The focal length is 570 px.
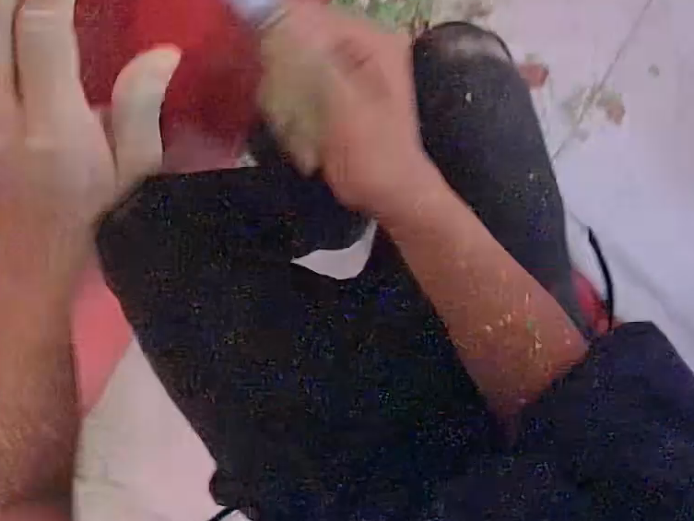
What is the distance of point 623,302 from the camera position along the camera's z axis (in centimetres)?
98.4

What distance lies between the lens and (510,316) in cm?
35.6

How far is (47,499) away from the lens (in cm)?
29.5

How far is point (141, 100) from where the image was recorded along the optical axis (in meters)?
0.196

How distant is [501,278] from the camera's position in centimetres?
34.7

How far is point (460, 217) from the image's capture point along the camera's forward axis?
0.327 meters

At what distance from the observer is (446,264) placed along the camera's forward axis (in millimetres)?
342

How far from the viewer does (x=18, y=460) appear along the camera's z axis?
284 millimetres

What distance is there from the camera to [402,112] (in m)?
0.286
